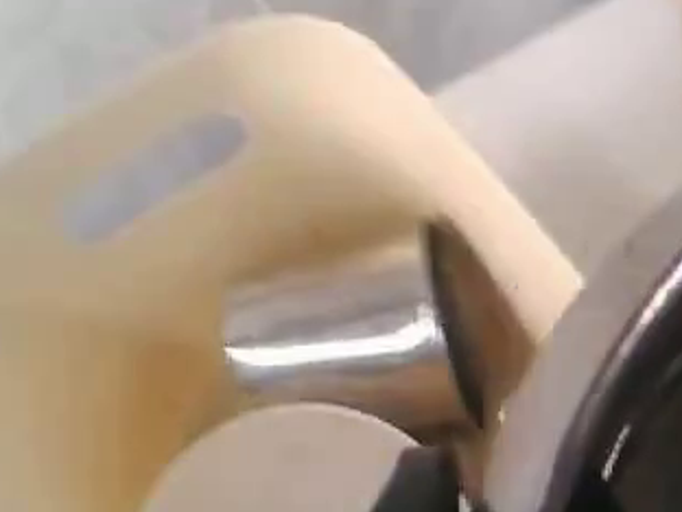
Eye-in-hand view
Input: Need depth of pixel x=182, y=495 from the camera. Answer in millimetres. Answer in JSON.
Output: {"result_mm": 354}
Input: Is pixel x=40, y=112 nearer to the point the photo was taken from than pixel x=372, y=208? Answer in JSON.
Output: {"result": false}
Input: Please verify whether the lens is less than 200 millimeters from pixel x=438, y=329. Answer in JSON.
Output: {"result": false}
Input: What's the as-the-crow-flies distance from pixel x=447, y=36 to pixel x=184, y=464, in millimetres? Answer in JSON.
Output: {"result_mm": 322}
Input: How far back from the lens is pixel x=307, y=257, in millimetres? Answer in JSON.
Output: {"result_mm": 440}
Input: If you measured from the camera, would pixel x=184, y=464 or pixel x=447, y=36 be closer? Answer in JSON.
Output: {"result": "pixel x=184, y=464"}
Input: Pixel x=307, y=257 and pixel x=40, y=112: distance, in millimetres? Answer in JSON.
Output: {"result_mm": 183}
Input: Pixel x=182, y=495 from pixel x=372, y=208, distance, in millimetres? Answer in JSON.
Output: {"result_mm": 128}
